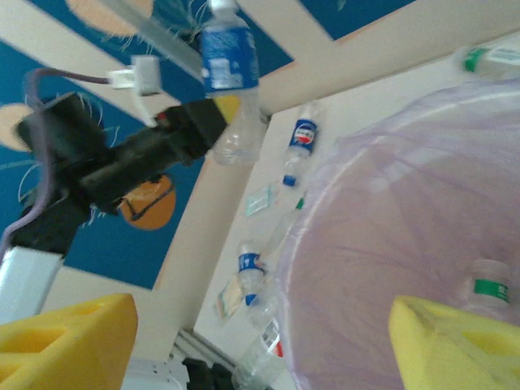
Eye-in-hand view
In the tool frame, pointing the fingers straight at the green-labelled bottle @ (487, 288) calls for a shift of 27.4 cm to the right and 20.0 cm down.
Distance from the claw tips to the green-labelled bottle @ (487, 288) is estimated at 40.7 cm.
